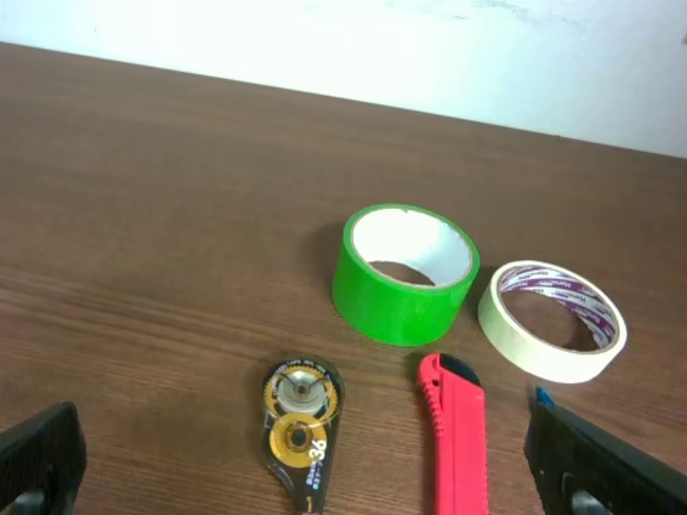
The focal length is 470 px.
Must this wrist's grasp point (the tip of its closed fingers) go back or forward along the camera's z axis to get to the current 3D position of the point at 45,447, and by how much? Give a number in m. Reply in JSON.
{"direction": "back", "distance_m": 0.018}

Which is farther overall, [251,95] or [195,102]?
[251,95]

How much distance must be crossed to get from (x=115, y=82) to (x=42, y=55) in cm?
12.6

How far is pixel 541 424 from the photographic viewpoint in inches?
3.71

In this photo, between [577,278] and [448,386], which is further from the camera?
[577,278]

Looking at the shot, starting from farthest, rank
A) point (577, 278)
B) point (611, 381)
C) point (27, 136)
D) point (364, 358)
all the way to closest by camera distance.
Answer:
1. point (27, 136)
2. point (577, 278)
3. point (611, 381)
4. point (364, 358)

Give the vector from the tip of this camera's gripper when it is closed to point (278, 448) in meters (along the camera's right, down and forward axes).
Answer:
(-0.025, 0.060, 0.132)

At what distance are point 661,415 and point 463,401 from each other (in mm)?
136

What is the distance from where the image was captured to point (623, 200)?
0.507m

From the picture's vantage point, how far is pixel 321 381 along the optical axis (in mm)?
263

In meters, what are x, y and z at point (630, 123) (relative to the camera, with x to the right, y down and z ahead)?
(0.355, -0.166, 0.599)

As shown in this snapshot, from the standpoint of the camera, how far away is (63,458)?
0.272ft

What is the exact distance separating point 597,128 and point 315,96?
0.358m

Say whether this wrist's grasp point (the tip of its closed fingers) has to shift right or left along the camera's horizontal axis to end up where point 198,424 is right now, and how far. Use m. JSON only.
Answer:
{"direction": "left", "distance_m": 0.070}

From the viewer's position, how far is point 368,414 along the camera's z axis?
0.863ft

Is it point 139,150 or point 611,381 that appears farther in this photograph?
point 139,150

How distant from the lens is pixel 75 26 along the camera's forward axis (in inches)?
21.97

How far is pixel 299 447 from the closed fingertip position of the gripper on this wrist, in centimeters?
14.8

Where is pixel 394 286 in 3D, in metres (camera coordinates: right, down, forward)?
(0.029, 0.017, 0.274)

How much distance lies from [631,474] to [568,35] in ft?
1.928

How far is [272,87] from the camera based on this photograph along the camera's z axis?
589 millimetres

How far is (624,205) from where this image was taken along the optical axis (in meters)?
0.499

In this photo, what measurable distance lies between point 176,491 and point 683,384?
0.324 metres

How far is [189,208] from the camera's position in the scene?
14.75 inches

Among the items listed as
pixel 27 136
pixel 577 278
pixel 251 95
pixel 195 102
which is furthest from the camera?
pixel 251 95

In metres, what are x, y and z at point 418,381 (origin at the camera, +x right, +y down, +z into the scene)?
(0.045, 0.075, 0.287)

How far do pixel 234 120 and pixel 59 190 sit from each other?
0.670 feet
